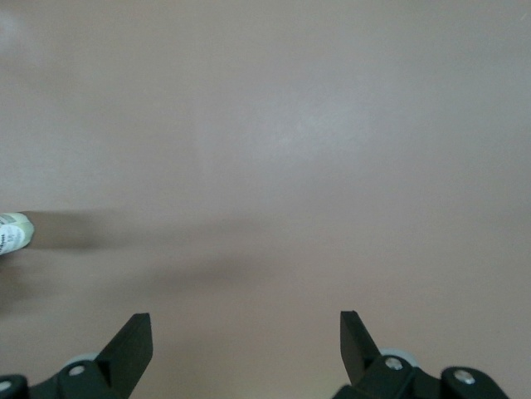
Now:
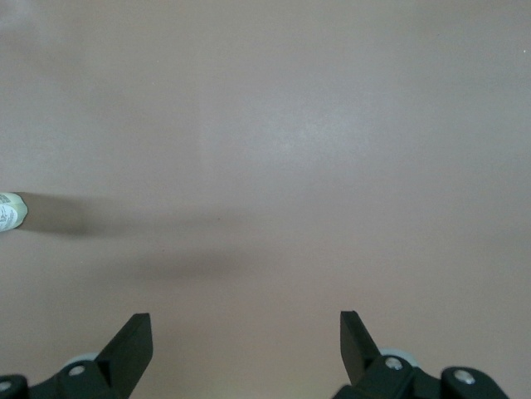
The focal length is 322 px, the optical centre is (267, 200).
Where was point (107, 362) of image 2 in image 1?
on the gripper
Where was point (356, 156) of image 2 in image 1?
[357, 144]
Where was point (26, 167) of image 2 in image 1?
[29, 186]
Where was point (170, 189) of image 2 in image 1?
[172, 194]
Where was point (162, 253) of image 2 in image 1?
[170, 260]
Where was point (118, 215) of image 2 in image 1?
[122, 226]
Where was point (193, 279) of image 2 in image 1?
[203, 283]
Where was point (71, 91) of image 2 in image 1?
[66, 106]
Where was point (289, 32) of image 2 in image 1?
[276, 24]
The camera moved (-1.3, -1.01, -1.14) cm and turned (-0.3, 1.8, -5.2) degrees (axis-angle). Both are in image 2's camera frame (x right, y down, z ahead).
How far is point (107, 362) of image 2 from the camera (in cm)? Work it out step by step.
Match in image 1: it moves with the camera, so can't triangulate
Depth by eye ~ 11.6 cm
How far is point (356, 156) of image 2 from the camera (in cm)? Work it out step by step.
Match in image 1: (357, 144)
Lens distortion: small
Without the rotation = (357, 144) rotated by (0.3, -1.8, 5.2) degrees = (351, 151)
Shift in x = 351 - 356 = -5 px, too small to triangulate
Depth by eye ~ 64.0 cm
